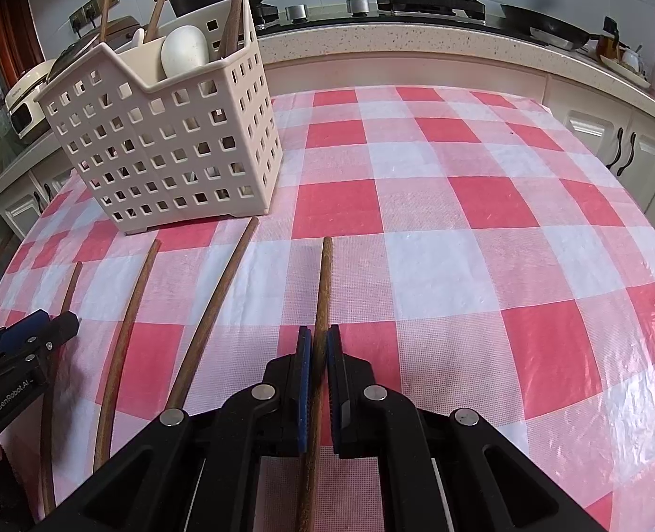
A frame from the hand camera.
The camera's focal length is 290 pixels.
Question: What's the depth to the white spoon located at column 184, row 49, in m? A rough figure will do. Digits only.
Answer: 0.14

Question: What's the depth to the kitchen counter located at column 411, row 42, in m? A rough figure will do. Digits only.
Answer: 0.29

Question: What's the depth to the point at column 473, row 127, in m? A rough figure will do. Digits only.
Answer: 0.25

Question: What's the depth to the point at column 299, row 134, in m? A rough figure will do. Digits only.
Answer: 0.27

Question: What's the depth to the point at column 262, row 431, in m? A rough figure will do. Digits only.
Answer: 0.06

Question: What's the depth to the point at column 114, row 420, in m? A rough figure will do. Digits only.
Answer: 0.11

